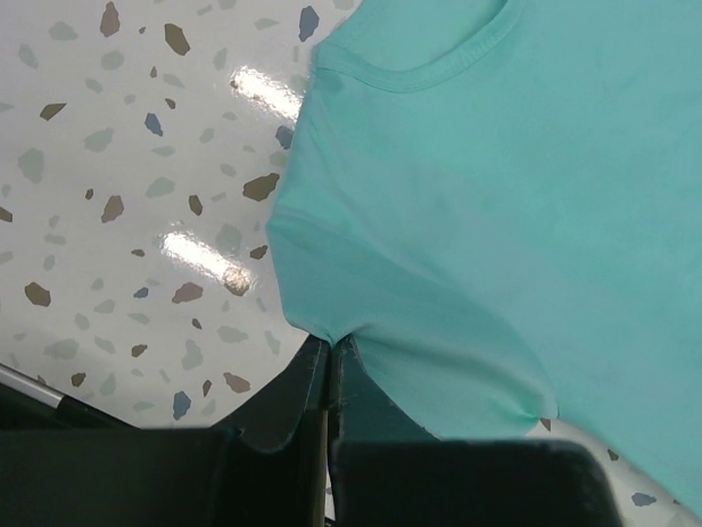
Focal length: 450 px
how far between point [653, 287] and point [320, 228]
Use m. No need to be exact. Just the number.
0.24

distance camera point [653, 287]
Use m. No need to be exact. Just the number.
0.31

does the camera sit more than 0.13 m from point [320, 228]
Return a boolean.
True

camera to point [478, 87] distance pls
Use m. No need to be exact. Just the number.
0.30

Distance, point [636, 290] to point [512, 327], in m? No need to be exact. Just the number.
0.10

